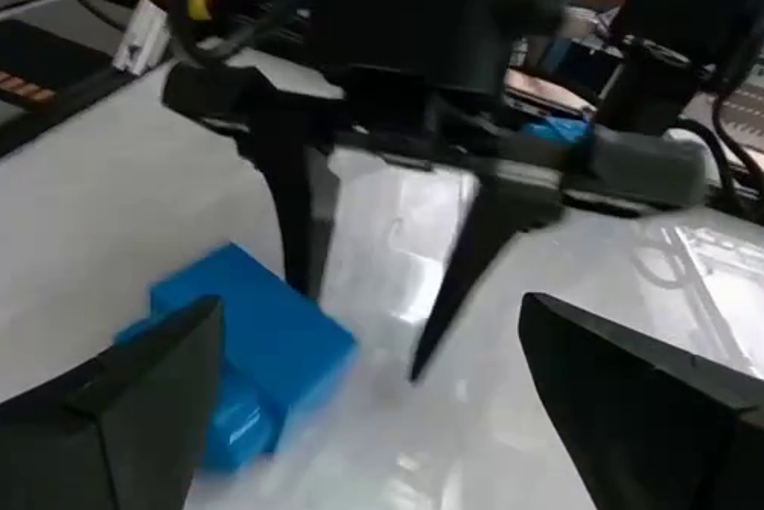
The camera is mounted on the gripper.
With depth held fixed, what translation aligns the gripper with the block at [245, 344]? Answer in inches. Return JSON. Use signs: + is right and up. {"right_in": -1.3, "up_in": -1.0}
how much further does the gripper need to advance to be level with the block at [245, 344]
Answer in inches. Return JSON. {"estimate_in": 1.3}
